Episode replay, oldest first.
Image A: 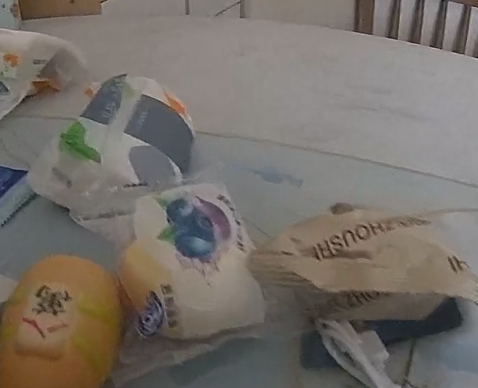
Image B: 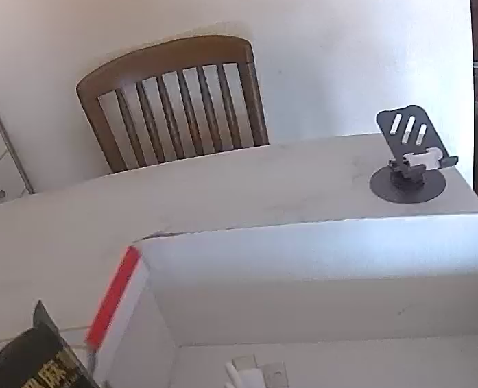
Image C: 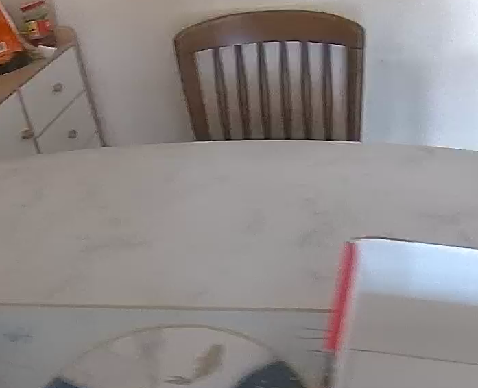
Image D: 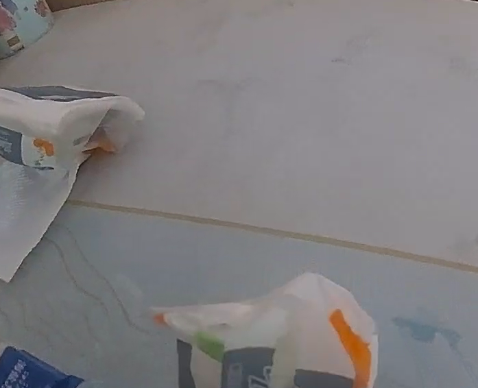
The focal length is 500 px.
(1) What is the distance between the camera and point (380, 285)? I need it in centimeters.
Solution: 25.6
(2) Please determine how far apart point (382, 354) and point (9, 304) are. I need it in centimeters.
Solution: 23.7
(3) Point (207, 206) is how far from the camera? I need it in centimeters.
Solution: 32.3
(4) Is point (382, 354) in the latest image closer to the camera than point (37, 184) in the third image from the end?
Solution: Yes.
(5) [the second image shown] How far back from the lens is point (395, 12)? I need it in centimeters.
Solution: 119.3
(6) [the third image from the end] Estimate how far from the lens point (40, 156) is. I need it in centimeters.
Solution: 144.2
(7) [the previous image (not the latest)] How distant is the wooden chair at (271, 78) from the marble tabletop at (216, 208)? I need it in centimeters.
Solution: 79.0
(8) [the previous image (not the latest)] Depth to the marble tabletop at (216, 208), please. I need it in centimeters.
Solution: 56.9
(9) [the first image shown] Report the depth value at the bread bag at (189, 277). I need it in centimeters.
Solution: 19.7
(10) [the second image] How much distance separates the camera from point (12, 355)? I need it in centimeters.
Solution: 16.1
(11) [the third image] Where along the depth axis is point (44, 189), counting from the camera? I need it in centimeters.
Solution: 67.4
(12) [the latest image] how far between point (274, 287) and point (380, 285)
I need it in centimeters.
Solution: 5.6
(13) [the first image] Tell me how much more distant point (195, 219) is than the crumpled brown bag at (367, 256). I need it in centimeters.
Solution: 4.2
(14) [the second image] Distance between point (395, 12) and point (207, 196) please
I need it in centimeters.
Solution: 85.7
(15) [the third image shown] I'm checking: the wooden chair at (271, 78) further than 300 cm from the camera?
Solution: No.
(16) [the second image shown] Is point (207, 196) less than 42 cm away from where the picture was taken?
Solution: No.
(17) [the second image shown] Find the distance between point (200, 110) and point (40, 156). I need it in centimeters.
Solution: 50.4
